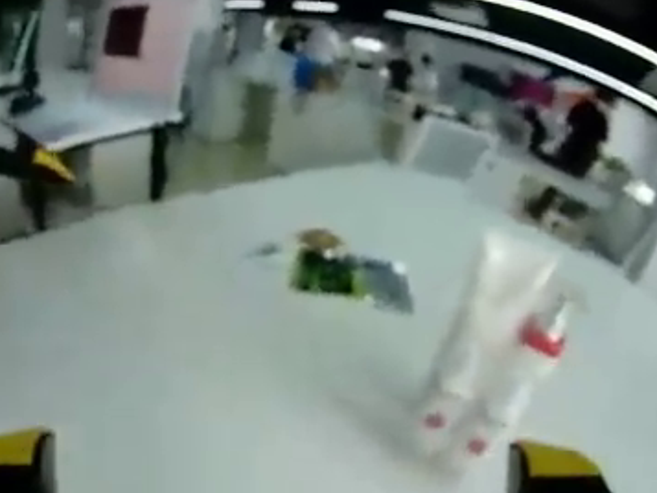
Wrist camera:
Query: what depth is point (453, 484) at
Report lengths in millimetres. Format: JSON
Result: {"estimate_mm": 272}
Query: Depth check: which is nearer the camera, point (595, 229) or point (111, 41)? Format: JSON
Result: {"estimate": "point (111, 41)"}
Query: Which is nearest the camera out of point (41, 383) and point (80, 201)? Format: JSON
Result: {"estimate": "point (41, 383)"}
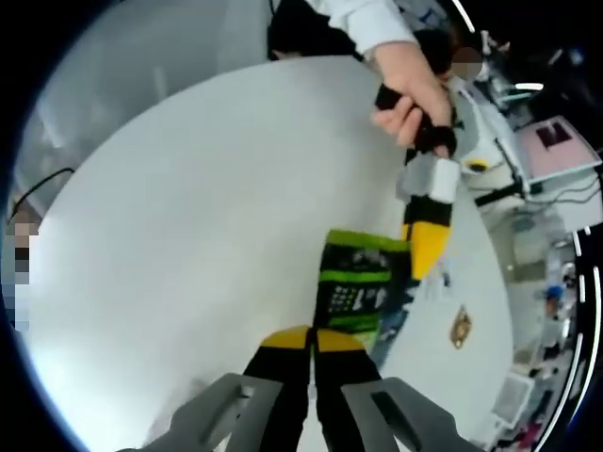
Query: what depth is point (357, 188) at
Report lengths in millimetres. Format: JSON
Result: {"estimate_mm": 220}
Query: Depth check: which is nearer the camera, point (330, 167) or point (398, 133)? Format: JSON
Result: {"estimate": "point (398, 133)"}
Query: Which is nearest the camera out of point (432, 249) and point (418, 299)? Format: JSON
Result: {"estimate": "point (432, 249)"}
